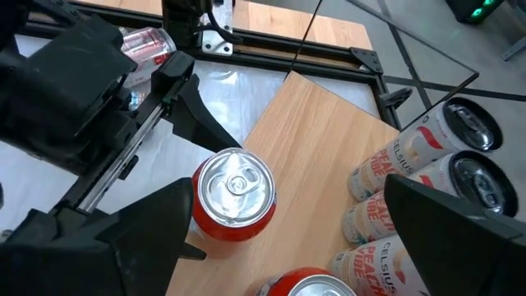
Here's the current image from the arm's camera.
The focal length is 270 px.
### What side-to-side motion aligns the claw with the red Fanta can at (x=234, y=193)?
29 mm left

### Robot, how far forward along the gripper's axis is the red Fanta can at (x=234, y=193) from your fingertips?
approx. 59 mm

